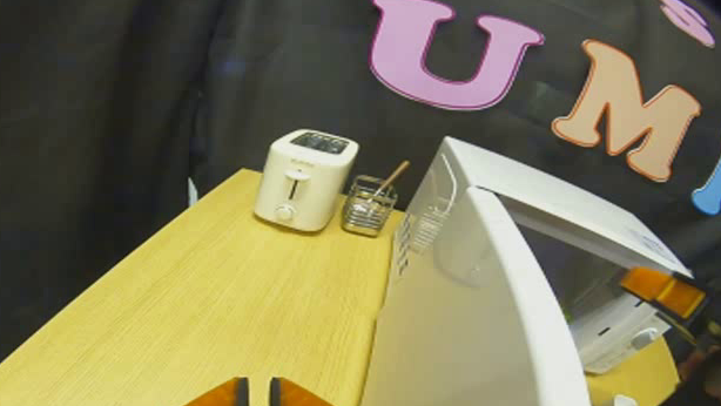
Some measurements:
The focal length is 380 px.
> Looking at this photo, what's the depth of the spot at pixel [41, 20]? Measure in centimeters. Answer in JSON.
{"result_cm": 27.3}
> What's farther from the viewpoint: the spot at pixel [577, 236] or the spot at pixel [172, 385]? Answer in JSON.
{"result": "spot at pixel [577, 236]"}
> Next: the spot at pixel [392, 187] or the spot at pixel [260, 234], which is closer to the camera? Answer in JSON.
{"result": "spot at pixel [260, 234]"}
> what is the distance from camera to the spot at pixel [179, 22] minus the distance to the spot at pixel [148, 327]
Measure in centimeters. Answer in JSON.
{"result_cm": 21.0}
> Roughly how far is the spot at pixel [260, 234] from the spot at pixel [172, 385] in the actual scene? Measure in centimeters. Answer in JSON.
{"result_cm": 32.7}
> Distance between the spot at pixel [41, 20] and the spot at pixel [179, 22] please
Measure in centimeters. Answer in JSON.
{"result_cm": 27.8}
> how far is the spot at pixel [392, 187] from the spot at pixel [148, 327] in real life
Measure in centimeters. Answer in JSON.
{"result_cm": 57.3}
